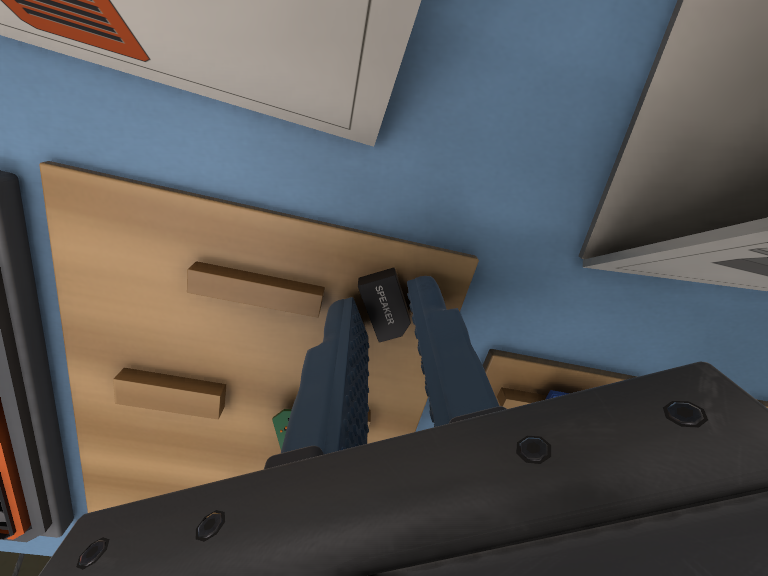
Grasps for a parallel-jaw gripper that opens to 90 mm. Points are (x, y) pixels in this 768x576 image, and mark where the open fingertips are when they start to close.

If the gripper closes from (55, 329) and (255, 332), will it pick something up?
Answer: No

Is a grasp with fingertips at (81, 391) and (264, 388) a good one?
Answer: Yes

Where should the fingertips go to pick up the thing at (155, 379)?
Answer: [[174, 356], [174, 420]]

